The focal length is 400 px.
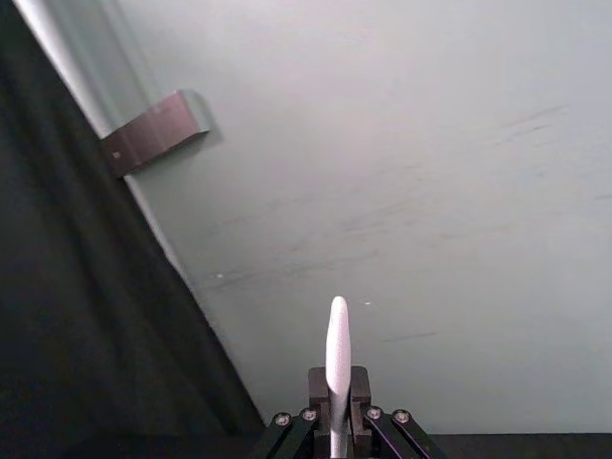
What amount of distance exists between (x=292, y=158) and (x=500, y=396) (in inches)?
24.06

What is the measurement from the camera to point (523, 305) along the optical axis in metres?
0.68

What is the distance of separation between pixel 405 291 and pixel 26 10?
0.93m

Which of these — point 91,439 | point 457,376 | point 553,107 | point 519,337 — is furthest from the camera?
point 91,439

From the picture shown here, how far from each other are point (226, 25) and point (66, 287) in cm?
61.4

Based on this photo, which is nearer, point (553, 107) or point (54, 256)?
point (553, 107)

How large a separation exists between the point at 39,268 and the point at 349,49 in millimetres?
727

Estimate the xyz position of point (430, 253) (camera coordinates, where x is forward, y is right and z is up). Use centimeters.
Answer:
(71.2, 22.4, -4.3)

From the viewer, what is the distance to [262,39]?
0.68 meters

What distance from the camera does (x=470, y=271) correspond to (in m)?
0.69

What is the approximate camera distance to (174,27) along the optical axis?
2.416 feet

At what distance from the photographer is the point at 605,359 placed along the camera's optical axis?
25.99 inches

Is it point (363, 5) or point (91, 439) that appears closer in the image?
point (363, 5)

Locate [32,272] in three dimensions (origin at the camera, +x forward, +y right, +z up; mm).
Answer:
(787, -544, -85)

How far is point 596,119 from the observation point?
550 mm

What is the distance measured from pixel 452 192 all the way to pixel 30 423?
90.6 cm

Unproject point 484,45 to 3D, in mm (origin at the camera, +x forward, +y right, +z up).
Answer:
(569, 259, 267)

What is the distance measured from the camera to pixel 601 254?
605 mm

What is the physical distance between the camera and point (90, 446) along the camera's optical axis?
2.671 ft

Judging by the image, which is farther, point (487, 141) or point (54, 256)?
point (54, 256)

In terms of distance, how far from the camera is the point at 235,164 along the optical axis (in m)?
0.80

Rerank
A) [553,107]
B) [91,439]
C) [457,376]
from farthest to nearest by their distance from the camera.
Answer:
[91,439] → [457,376] → [553,107]

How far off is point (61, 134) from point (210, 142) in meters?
0.33
